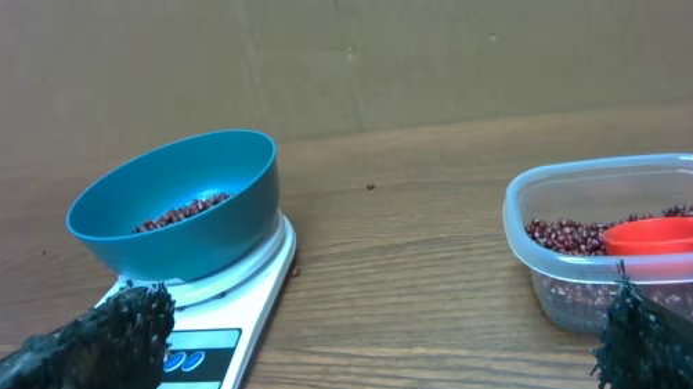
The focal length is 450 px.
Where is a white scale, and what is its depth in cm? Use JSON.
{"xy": [224, 302], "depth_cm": 34.3}
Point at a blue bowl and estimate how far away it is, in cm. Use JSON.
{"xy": [219, 162], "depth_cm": 44.9}
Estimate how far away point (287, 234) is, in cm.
41.0
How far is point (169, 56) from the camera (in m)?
0.651
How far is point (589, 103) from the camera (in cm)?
59.2
